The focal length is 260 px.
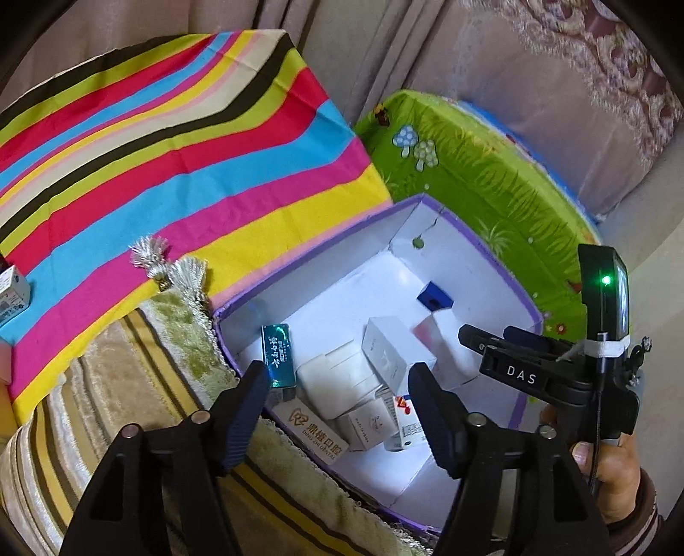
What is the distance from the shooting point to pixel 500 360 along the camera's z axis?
14.4cm

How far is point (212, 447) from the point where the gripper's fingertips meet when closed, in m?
0.080

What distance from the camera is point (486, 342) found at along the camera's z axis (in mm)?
180

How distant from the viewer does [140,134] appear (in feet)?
0.806

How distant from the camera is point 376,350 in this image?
10.67 inches

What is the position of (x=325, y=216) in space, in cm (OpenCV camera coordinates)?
(-1.2, -7.7, 24.9)

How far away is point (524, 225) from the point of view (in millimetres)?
378

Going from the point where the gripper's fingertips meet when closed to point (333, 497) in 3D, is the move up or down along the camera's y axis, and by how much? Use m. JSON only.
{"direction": "down", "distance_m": 0.064}

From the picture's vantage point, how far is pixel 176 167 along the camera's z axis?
0.227m

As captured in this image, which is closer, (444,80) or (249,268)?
(249,268)

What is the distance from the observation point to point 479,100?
0.699 m

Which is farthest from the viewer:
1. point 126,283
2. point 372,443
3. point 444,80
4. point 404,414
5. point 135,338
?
point 444,80

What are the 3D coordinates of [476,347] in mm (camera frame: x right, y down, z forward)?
(113, 43, 190)

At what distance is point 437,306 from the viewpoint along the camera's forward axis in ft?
1.160

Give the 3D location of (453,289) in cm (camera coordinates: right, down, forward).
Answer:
(17.1, -0.8, 36.3)

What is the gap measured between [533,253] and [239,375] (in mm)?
512

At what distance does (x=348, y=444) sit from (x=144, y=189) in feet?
1.075

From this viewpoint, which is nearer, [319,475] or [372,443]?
[319,475]

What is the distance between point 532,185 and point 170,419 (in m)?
0.531

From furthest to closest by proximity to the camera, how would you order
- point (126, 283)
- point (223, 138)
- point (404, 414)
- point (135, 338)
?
1. point (223, 138)
2. point (404, 414)
3. point (126, 283)
4. point (135, 338)

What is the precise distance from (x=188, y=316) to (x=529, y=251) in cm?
53.0

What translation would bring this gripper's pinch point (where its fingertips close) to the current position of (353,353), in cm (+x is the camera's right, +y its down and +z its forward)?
(1.8, 3.2, 16.5)

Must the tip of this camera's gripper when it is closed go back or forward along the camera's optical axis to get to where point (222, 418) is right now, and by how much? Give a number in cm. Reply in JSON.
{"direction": "back", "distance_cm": 6.0}

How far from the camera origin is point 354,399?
24.7 centimetres

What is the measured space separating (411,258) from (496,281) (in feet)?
0.436

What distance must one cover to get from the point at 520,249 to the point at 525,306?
0.610ft

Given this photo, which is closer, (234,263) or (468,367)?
(234,263)
